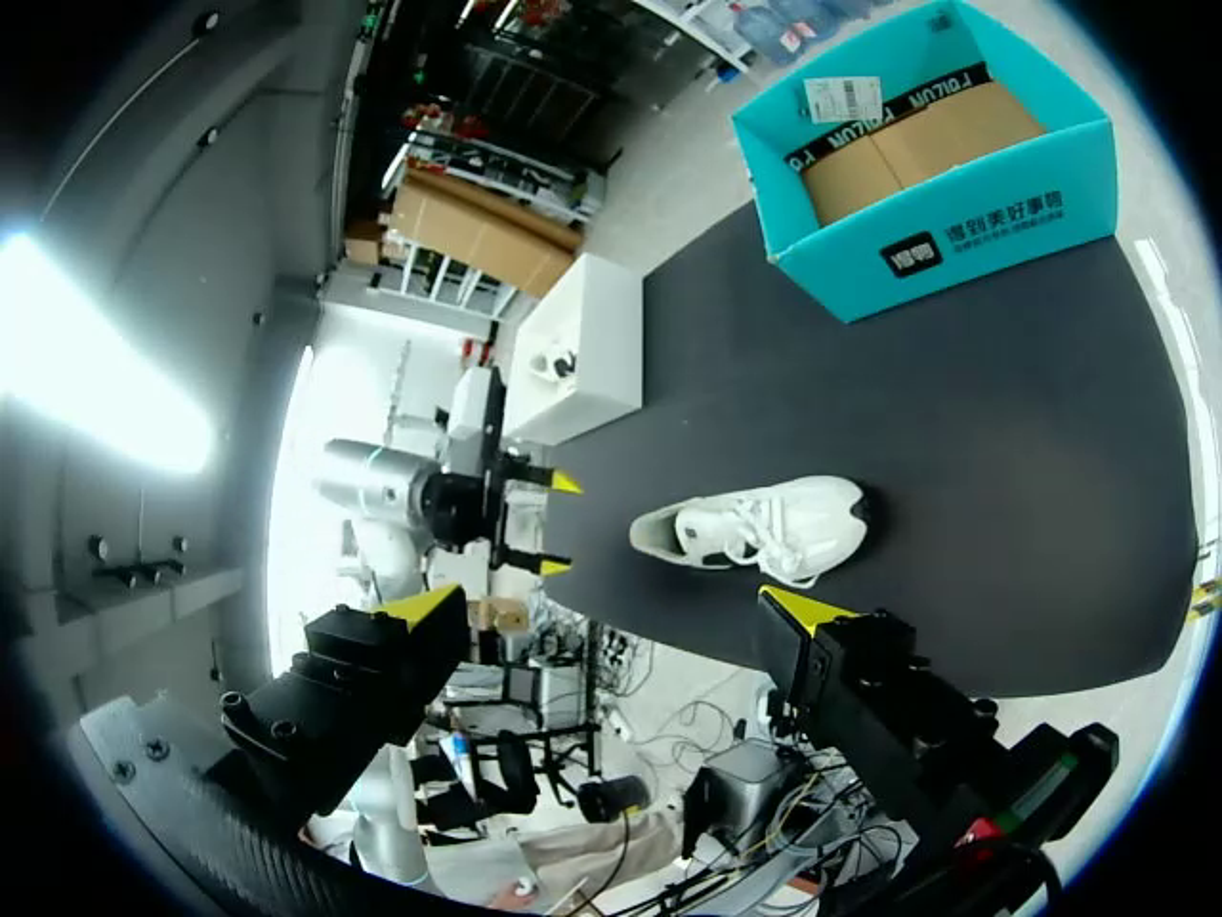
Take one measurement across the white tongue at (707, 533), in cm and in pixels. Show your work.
True size ~ 6.9 cm
Endpoints: (676, 533), (737, 533)
Size in the image = 737 - 676 = 61 px
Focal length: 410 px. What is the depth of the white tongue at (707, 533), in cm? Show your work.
Distance = focal length * true size / size in the image = 410 * 6.9 / 61 = 46.4 cm
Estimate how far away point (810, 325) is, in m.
0.454
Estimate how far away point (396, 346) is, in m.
4.478
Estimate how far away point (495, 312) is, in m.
4.951
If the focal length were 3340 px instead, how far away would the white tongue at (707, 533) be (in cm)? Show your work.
Distance = focal length * true size / size in the image = 3340 * 6.9 / 61 = 377.8 cm
